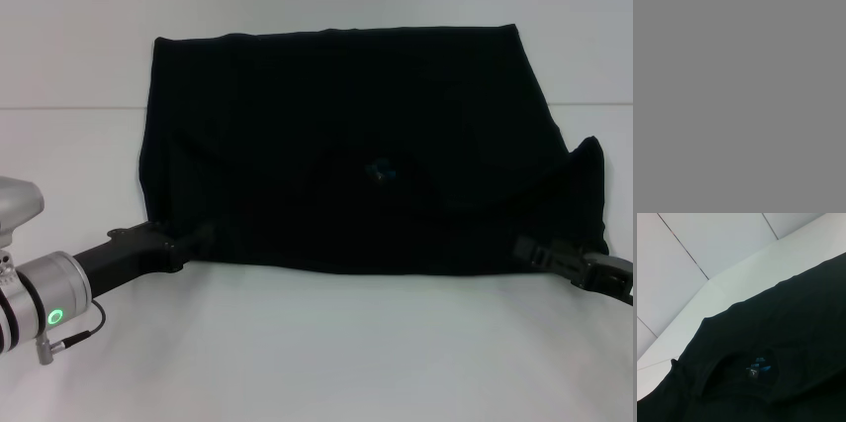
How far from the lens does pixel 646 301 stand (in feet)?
3.33

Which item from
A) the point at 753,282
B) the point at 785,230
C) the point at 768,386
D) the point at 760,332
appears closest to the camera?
the point at 768,386

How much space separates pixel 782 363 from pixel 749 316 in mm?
227

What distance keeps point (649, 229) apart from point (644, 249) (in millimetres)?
97

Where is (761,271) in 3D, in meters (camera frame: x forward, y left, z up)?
(0.839, -0.063, 0.147)

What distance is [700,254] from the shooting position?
46.98 inches

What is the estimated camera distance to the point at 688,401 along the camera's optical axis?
0.45 meters

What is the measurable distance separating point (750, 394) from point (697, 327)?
18.07 inches

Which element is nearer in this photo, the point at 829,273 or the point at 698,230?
the point at 829,273

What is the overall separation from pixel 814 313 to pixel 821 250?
28.1 cm

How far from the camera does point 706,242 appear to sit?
3.747ft

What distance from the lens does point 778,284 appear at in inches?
24.67

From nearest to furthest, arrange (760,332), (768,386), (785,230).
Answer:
(768,386)
(760,332)
(785,230)

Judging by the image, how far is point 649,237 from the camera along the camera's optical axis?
1088mm

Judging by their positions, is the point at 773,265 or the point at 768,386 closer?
the point at 768,386

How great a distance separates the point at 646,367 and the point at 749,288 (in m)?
0.38

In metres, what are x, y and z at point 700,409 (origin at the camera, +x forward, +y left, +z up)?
(0.410, 0.064, -0.143)

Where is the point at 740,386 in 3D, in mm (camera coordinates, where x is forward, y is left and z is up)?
(392, 1, -103)

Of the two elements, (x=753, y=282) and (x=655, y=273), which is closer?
(x=753, y=282)

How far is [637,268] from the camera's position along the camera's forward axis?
3.349ft

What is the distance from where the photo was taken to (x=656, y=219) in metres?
1.13

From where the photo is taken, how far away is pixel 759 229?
1017 millimetres

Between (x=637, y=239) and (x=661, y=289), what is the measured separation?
212 mm
